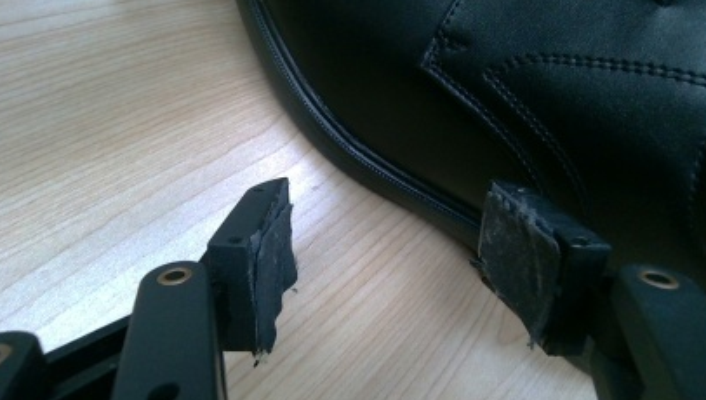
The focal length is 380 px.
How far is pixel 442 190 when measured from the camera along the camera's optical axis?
0.140 m

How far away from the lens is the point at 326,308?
13.4cm

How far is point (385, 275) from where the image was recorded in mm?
146

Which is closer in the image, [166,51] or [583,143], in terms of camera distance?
[583,143]

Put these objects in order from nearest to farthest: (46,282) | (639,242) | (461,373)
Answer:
(639,242) < (46,282) < (461,373)

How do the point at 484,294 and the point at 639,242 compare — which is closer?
the point at 639,242

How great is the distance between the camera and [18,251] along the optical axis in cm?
11.3

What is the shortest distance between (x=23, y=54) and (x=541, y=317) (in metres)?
0.187

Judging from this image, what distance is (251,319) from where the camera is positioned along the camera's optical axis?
0.249ft

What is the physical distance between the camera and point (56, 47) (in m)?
0.140

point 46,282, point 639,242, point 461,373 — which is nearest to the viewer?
point 639,242

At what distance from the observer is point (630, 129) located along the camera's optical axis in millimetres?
93

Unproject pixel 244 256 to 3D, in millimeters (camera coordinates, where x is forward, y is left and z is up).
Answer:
(73, 21, -11)

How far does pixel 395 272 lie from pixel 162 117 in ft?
0.354

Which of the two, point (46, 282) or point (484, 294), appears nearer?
point (46, 282)

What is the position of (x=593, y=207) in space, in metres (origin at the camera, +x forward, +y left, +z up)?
(0.101, -0.064, -0.002)

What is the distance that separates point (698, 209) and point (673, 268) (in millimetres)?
16

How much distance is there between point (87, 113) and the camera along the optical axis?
135 mm

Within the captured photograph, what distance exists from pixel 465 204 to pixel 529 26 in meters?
0.061

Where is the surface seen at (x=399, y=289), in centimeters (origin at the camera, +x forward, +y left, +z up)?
(14.5, -1.8, -3.4)

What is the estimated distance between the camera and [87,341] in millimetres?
62

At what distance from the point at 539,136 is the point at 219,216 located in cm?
10.7

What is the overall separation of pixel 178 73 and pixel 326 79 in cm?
6.2
